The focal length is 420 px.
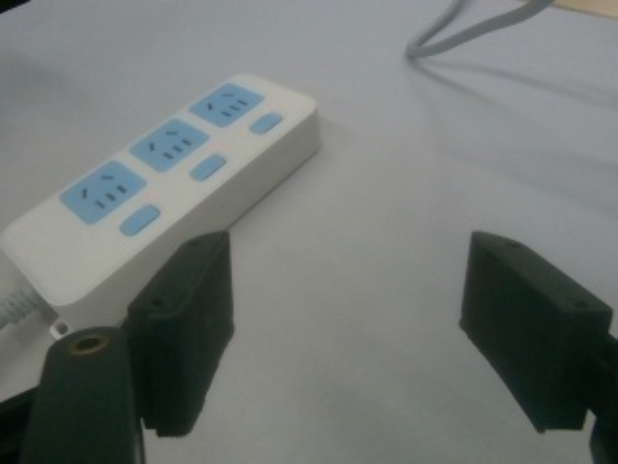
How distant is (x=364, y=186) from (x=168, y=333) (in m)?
0.176

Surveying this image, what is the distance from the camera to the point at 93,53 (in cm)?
37.4

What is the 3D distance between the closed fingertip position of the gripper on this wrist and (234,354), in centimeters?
9.0

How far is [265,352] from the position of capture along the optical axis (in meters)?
0.177

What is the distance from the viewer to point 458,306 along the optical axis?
180mm

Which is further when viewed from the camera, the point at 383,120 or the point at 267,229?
the point at 383,120

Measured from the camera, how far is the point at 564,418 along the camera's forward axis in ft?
0.231

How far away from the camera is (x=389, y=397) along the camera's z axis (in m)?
0.160

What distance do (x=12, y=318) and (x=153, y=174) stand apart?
0.089 m

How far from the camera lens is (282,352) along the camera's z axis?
176mm

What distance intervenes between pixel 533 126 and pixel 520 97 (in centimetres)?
2.9

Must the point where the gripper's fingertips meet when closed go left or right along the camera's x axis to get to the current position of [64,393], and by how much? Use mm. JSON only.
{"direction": "left", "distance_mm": 43}

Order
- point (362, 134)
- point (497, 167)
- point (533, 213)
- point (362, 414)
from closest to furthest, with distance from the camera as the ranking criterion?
point (362, 414) < point (533, 213) < point (497, 167) < point (362, 134)

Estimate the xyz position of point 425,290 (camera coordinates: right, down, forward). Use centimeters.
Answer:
(5.2, 2.6, 18.6)

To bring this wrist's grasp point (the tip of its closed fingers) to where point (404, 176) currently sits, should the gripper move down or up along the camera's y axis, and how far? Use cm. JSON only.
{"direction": "up", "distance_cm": 3.7}

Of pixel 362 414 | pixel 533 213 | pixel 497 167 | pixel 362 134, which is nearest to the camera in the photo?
pixel 362 414

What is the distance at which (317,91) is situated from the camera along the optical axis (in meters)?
0.294

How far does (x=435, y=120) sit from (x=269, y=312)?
15.8cm

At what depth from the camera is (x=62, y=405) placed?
0.179ft

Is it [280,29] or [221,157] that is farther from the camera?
[280,29]

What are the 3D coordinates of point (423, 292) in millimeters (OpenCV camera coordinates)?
(51, 27, 186)

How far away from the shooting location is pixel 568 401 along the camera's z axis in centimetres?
7.0

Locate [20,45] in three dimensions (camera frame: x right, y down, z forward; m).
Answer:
(-0.277, -0.179, 0.401)

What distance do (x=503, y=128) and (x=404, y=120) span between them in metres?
0.058

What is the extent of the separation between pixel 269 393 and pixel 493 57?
10.62 inches

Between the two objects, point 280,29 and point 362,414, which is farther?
point 280,29

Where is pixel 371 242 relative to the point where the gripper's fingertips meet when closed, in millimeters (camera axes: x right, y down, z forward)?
(21, -1, 94)
